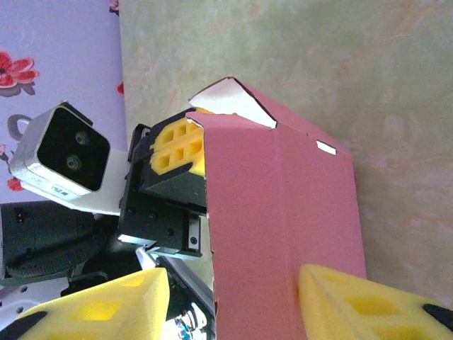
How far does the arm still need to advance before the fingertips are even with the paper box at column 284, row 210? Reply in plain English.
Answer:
Roughly 1.3 cm ahead of the tips.
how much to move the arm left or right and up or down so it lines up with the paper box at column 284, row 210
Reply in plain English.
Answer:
Move 1.8 cm to the right and 1.9 cm up.
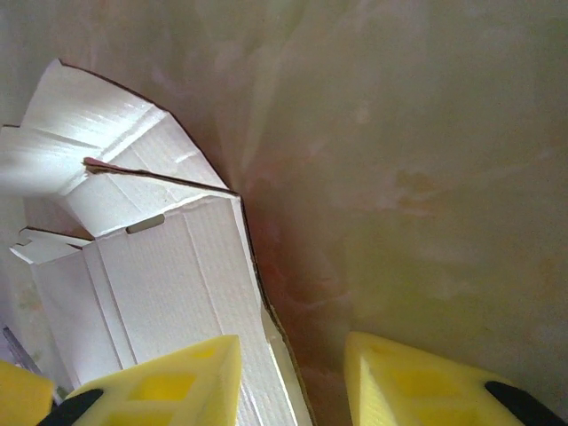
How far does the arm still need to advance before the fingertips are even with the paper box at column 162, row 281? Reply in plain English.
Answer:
Roughly 5.6 cm ahead of the tips.
